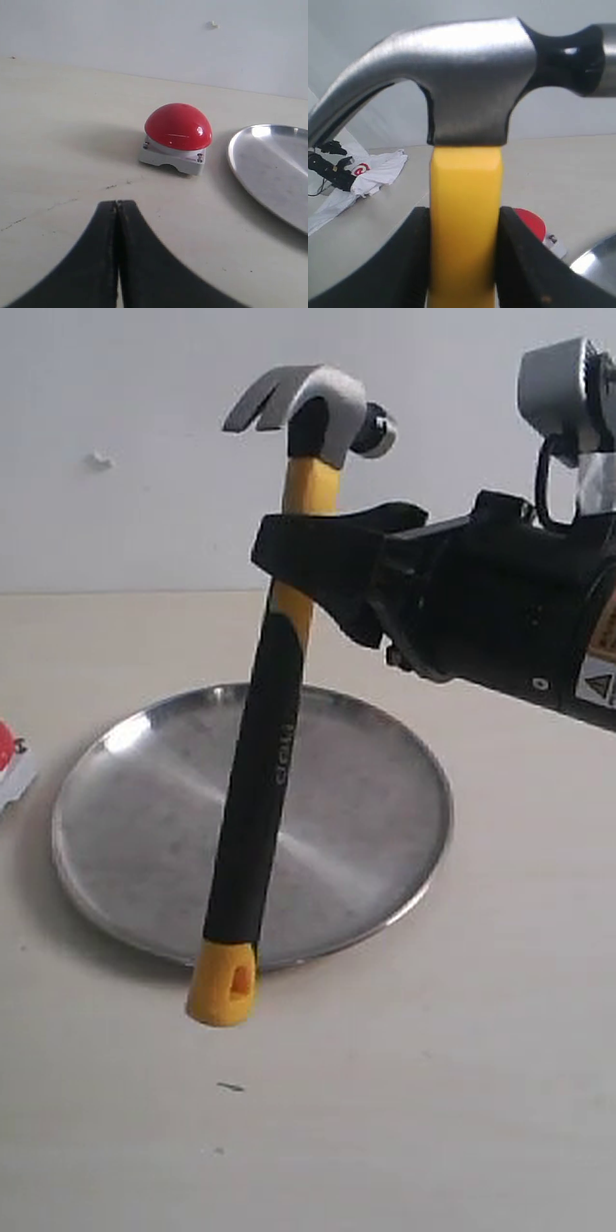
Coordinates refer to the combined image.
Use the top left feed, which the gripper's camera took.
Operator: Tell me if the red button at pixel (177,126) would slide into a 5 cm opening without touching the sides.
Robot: no
